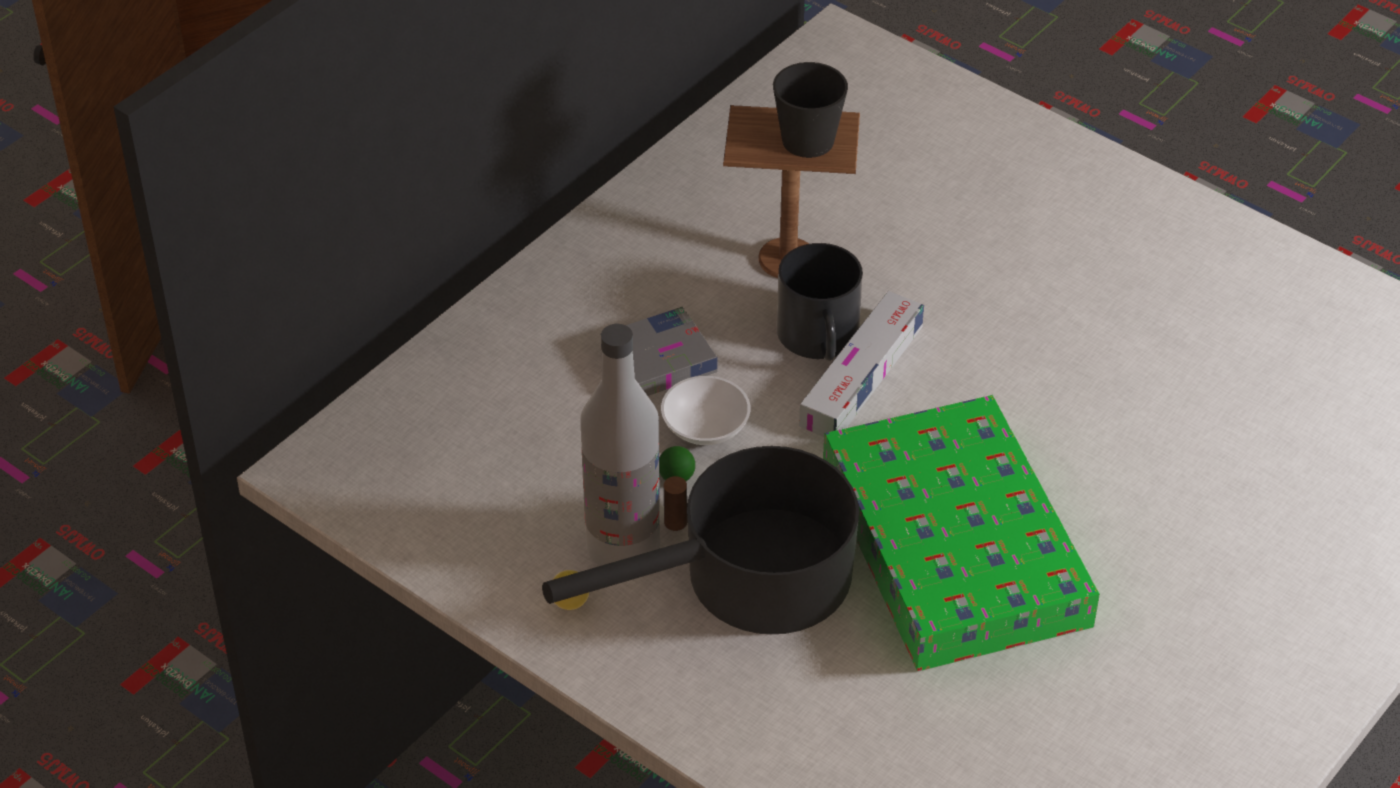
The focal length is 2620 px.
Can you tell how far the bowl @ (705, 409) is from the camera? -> It's roughly 9.2 ft from the lens.
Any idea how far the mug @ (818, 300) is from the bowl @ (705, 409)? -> The distance is about 0.6 ft.
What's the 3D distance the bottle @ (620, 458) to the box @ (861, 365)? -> I'd say 1.3 ft.
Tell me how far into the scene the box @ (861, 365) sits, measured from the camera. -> It's about 9.2 ft away.
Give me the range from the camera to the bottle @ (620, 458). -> About 8.3 ft.
